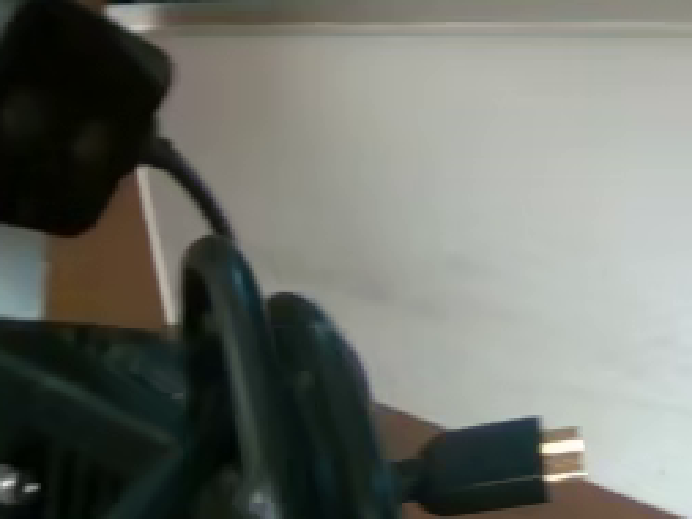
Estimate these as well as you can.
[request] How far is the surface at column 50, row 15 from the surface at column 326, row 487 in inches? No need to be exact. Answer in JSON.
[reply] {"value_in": 4}
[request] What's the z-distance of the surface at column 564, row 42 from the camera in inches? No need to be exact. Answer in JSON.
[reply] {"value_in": 25}
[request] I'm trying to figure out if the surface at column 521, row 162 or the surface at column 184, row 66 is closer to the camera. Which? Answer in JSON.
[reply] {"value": "surface at column 521, row 162"}
